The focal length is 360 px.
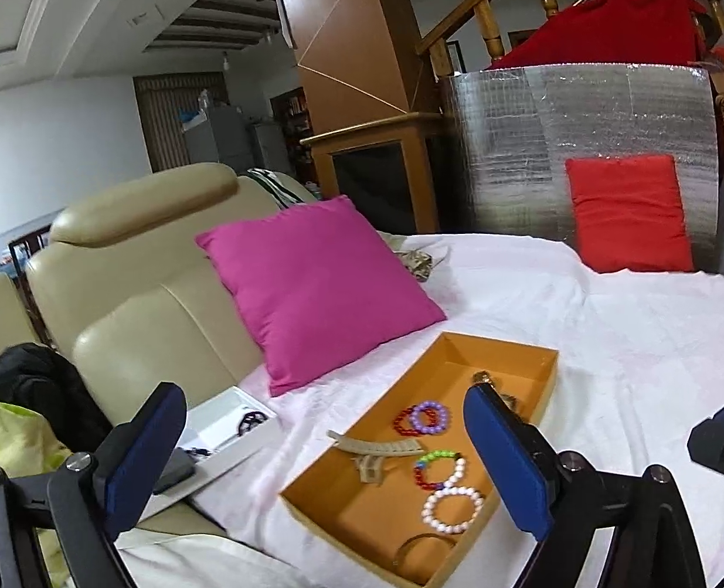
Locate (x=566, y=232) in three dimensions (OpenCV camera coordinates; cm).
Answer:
(73.1, -21.0, 111.4)

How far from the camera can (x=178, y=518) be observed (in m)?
0.389

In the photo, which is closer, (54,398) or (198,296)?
(54,398)

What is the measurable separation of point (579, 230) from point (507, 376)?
2.207ft

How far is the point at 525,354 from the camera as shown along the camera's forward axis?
49.0 cm

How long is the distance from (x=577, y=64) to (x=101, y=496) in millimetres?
1324

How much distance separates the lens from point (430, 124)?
109.4cm

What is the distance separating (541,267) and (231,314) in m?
0.699

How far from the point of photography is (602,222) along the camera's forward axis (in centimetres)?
88.0

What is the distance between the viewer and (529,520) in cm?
7.0

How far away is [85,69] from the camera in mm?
2570

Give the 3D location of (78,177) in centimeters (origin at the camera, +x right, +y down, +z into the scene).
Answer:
(-308.2, -129.2, 289.5)

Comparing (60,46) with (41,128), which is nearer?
(60,46)

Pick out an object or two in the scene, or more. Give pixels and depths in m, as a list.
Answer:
- white-covered bed [616,353]: 0.491 m

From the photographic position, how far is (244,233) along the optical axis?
2.256ft

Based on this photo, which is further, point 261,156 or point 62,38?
point 261,156

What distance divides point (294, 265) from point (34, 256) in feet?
1.990

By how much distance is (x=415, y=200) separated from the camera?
1.135 m
